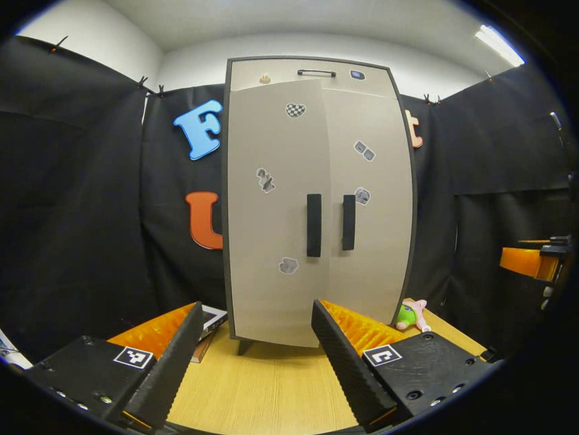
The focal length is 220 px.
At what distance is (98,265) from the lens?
24.11 inches

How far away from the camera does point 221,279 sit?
0.999 meters

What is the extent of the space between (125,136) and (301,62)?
2.788ft

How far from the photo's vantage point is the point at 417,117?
961 millimetres

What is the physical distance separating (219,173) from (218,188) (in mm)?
85

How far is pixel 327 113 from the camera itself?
42.2cm

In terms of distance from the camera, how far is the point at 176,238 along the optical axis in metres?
0.950

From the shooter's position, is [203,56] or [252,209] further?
[203,56]

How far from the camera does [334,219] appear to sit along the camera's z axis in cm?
44.7

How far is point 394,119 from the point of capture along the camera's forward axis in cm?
47.7

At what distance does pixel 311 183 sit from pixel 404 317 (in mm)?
656

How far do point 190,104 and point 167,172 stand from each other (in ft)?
1.491

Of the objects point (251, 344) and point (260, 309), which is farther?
point (251, 344)

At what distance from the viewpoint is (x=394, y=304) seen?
51.9 centimetres

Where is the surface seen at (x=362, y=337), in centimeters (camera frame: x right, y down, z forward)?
(4.1, 7.2, 9.5)

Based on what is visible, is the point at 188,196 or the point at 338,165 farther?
the point at 188,196

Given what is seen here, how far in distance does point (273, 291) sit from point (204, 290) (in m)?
0.720

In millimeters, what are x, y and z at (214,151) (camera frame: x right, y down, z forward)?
(-371, -373, 992)

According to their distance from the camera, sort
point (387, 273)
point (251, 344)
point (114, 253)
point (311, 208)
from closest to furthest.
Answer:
point (311, 208)
point (387, 273)
point (251, 344)
point (114, 253)

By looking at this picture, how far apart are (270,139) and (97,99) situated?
34.07 inches

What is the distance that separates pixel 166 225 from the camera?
0.934 meters

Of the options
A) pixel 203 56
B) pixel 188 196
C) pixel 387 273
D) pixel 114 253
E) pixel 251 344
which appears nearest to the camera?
pixel 387 273

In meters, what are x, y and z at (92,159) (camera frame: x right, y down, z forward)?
(-0.785, -0.264, 0.576)
